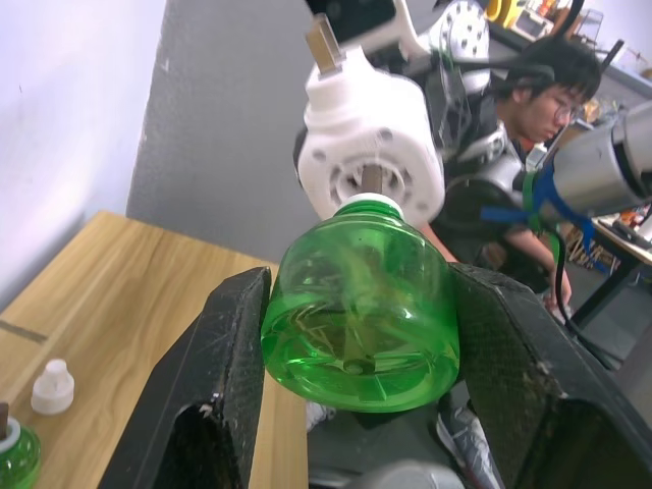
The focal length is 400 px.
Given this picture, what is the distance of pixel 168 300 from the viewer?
1.434 ft

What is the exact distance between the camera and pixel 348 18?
7.02 inches

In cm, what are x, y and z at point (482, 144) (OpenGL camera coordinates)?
(11.8, 7.6, -30.1)

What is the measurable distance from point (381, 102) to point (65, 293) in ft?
1.27

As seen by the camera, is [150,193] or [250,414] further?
[150,193]

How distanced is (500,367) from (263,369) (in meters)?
0.05

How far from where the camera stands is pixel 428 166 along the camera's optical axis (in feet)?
0.45

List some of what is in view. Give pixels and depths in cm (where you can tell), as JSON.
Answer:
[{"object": "small white cap", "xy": [51, 387], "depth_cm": 28.6}, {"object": "person", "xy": [540, 92]}]

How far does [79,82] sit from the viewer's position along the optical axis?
1.358 ft

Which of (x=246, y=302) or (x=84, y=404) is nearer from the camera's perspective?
(x=246, y=302)

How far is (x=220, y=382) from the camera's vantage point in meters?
0.06

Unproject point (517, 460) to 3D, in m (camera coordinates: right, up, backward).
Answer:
(0.032, -0.036, -0.066)

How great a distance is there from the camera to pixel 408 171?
0.14 metres

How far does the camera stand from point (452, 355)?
0.08 m

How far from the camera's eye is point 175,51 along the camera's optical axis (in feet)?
1.99

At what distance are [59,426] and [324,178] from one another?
0.951 feet

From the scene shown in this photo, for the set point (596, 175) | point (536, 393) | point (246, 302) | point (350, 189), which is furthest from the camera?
point (596, 175)

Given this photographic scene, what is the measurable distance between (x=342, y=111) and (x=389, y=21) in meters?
0.08
